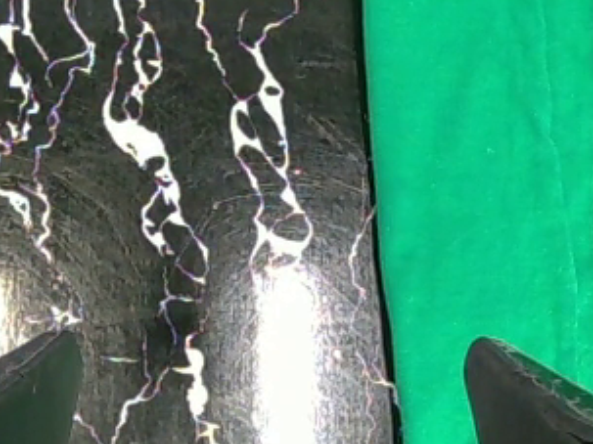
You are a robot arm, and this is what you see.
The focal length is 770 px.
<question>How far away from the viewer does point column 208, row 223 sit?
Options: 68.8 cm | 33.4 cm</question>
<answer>33.4 cm</answer>
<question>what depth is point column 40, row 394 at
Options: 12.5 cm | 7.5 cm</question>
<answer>12.5 cm</answer>
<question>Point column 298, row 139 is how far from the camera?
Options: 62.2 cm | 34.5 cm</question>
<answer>34.5 cm</answer>
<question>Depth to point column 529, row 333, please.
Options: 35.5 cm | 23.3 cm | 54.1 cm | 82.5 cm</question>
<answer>35.5 cm</answer>
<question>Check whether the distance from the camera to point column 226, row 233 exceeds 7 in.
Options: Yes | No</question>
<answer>Yes</answer>
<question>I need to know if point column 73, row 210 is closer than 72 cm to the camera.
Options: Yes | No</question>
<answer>Yes</answer>
